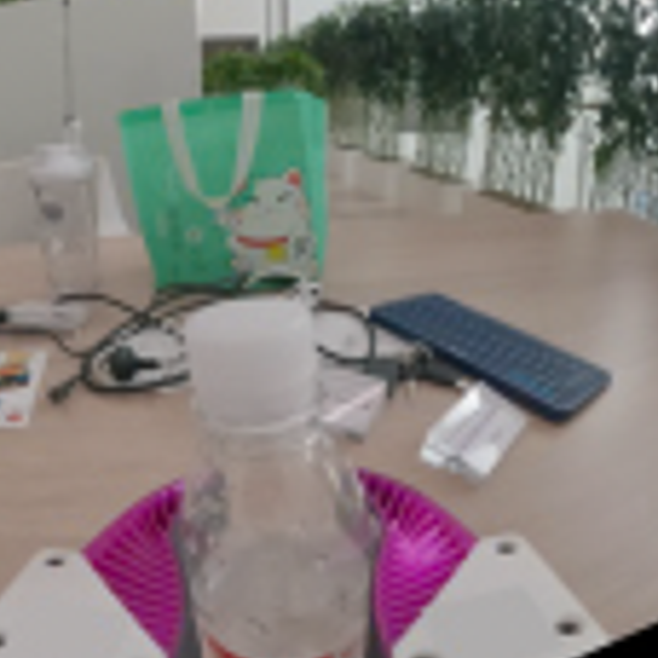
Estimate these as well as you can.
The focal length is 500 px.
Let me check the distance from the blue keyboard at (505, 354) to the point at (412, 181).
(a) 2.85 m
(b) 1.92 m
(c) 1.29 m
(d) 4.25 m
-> a
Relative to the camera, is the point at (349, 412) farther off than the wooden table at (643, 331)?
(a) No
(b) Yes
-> a
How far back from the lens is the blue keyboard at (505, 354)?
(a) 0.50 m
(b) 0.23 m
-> a
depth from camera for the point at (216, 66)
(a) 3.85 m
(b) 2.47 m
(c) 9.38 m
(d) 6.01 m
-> b
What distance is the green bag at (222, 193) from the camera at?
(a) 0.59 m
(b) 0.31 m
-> a
